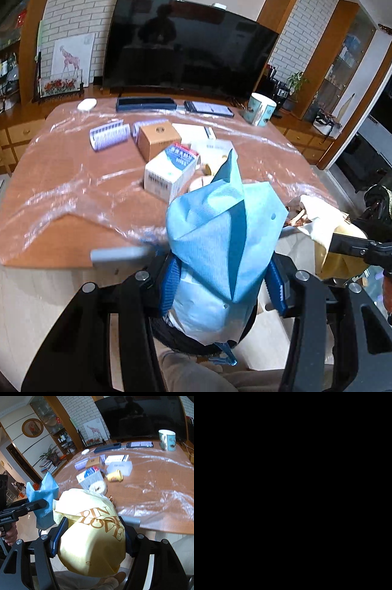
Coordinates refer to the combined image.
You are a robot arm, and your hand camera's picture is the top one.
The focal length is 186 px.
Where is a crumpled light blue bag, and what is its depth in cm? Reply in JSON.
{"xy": [219, 235], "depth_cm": 8.1}
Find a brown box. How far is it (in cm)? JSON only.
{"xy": [158, 140], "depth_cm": 26.4}
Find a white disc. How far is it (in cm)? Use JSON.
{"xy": [87, 104], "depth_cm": 33.2}
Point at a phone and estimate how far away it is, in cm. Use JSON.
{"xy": [208, 107], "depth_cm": 49.0}
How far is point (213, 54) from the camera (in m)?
1.066
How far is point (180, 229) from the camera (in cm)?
8.7
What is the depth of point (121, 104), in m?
0.357
